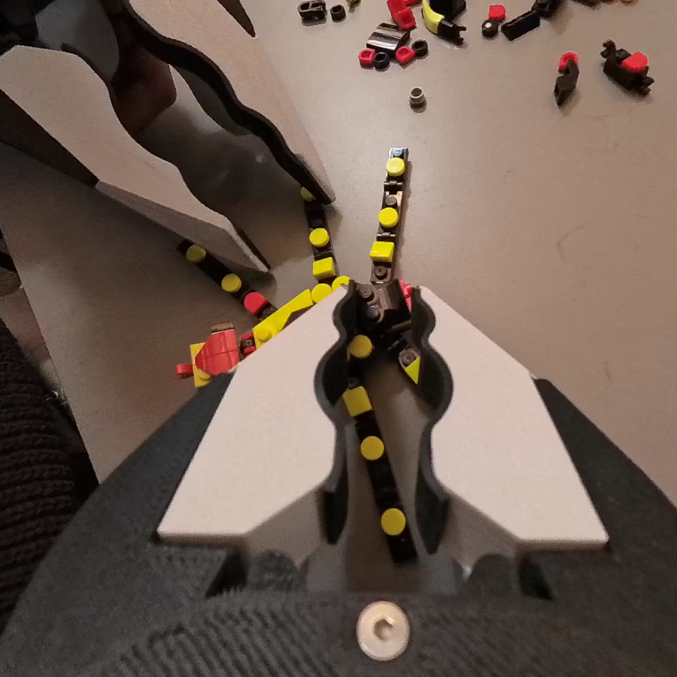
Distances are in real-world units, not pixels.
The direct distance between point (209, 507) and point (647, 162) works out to 19.5 cm.
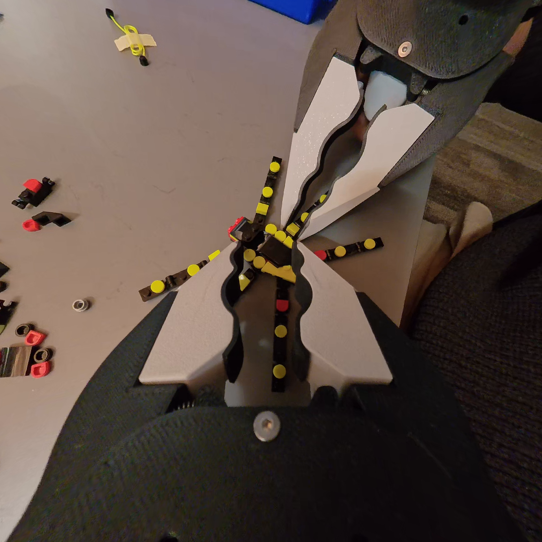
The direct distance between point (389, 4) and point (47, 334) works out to 25.6 cm.
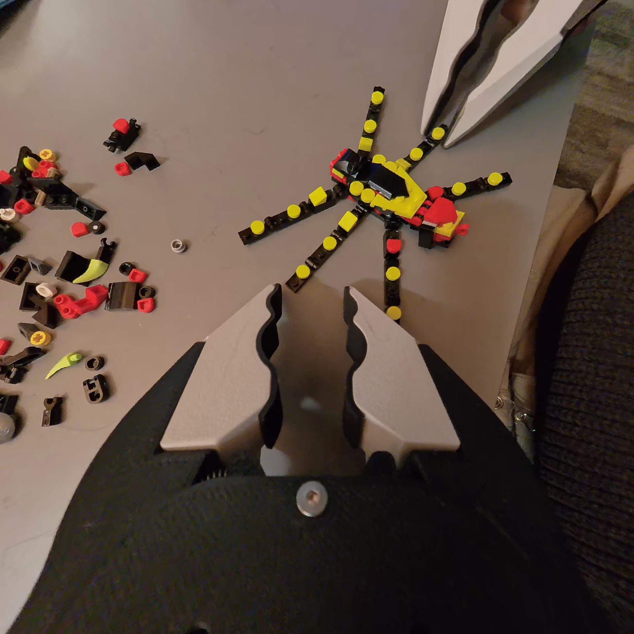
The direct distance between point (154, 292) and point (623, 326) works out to 24.5 cm.
